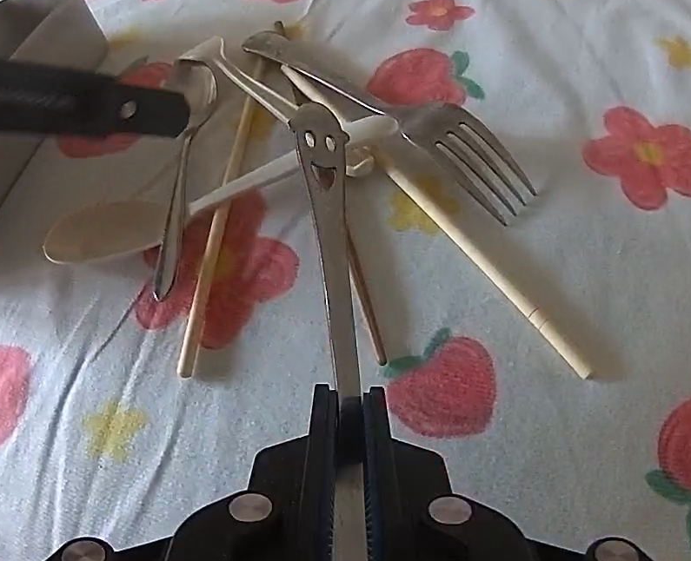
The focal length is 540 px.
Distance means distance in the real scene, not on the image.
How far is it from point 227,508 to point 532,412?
0.352 ft

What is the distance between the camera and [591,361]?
0.518 ft

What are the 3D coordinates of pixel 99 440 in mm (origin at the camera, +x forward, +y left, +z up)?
(176, 90, -59)

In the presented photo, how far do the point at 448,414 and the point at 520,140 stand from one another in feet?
0.383

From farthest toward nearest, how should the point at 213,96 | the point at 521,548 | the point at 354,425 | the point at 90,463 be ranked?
the point at 213,96 > the point at 90,463 > the point at 354,425 > the point at 521,548

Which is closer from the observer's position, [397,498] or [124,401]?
[397,498]

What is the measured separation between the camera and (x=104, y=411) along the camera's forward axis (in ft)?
0.594

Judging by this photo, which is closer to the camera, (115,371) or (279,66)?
(115,371)

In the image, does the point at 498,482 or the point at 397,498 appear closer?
the point at 397,498

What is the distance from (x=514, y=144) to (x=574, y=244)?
0.170 ft

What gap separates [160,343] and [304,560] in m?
0.136

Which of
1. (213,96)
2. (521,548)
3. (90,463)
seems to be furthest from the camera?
(213,96)

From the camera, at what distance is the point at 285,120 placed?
0.223 metres

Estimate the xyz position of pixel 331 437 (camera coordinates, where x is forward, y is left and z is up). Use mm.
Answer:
(102, 3, -31)

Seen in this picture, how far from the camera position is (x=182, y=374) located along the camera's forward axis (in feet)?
0.595

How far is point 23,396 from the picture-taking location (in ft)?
0.627

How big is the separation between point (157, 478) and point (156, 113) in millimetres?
131

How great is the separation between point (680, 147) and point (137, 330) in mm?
235

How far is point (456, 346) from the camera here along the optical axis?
170 mm

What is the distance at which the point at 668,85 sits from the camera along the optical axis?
0.685 feet

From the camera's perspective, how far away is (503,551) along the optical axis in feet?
0.228

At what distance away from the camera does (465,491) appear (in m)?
0.147

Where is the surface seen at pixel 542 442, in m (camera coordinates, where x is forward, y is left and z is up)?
(0.149, -0.059, -0.049)
